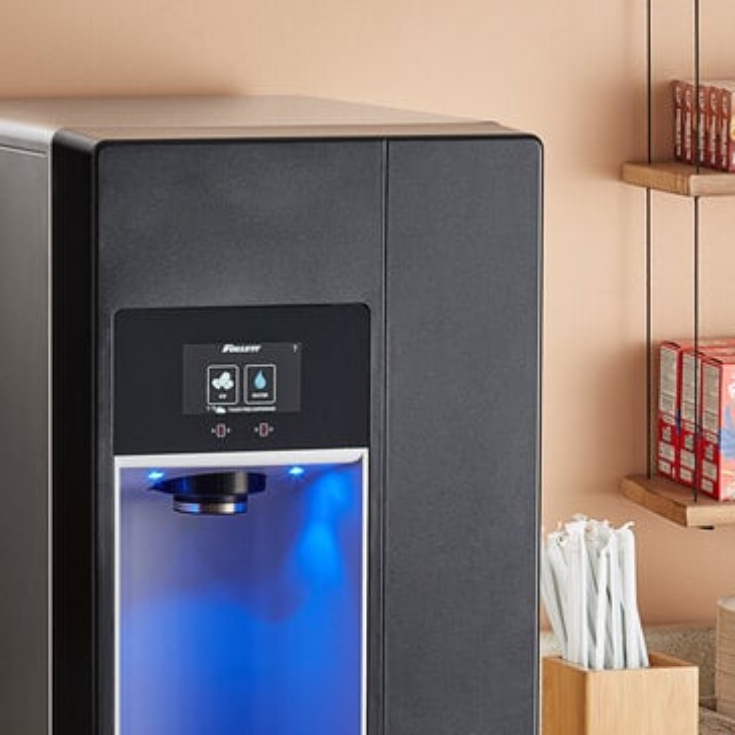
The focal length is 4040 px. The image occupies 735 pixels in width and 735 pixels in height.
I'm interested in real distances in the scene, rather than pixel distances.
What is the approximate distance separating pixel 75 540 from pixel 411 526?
25cm

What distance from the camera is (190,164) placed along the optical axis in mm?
2810

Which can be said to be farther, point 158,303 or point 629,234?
point 629,234

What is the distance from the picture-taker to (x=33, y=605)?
2989 mm

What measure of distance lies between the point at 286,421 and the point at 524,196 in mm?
242

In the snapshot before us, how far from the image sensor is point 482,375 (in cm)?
296

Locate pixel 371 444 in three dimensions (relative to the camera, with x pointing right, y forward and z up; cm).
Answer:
(0, 292, -6)

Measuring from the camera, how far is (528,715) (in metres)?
3.03

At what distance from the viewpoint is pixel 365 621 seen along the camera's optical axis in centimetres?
295

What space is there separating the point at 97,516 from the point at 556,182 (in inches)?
39.2

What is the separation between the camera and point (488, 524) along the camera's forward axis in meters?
2.98

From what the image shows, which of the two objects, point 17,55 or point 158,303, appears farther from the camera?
point 17,55

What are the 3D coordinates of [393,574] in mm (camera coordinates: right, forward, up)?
(19, 2950, -151)

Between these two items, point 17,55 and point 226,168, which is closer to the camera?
point 226,168

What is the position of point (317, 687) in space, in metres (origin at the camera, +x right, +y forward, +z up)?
(-0.04, 3.03, -0.24)

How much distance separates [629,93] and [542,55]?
0.10m

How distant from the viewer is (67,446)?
2891mm

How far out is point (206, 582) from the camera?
120 inches

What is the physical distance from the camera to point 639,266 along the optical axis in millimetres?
3779

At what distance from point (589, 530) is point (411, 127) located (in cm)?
60

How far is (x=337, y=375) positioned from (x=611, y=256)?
916 millimetres
